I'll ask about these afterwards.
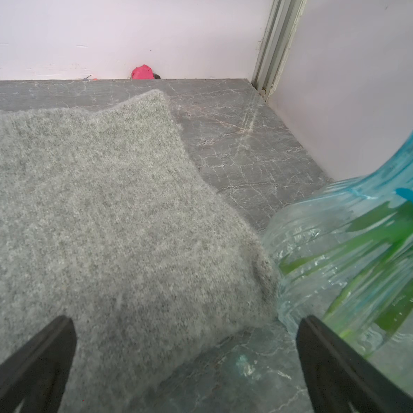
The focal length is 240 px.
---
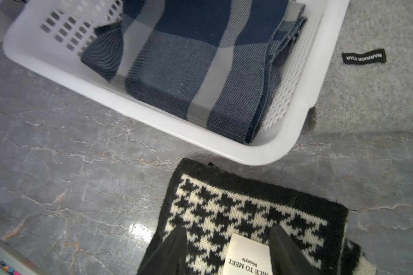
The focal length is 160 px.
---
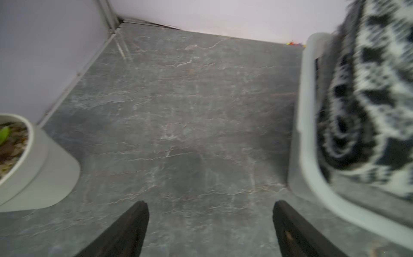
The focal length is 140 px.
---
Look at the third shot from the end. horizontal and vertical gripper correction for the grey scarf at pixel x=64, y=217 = Left 3.2 inches / up 0.4 inches
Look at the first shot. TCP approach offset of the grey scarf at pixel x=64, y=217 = 2.7 inches
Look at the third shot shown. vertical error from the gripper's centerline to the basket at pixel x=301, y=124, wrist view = Up 0.9 inches
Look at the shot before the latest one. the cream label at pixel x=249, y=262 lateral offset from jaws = Right 0.8 inches
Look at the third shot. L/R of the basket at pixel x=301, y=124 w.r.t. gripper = Right
